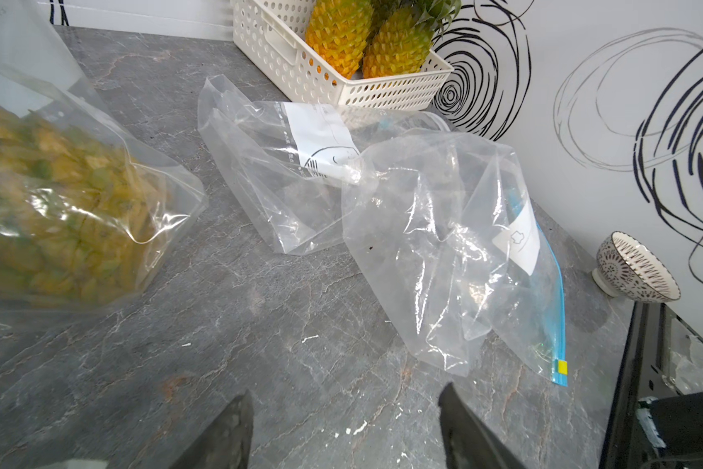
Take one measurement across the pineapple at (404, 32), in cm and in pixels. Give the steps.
Actual span ~ 8.4 cm
Edges: (386, 20), (429, 49)
Apparent span = sqrt((429 - 386)**2 + (49 - 20)**2) = 52 px
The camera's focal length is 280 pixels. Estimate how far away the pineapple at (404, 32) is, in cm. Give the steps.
Distance from the camera = focal length * actual span / apparent span = 280 * 8.4 / 52 = 45.2 cm
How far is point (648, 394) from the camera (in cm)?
33.1
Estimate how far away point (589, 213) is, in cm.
53.3
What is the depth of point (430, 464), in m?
0.215
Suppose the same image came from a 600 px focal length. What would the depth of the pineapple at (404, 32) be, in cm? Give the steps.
Distance from the camera = focal length * actual span / apparent span = 600 * 8.4 / 52 = 96.9 cm
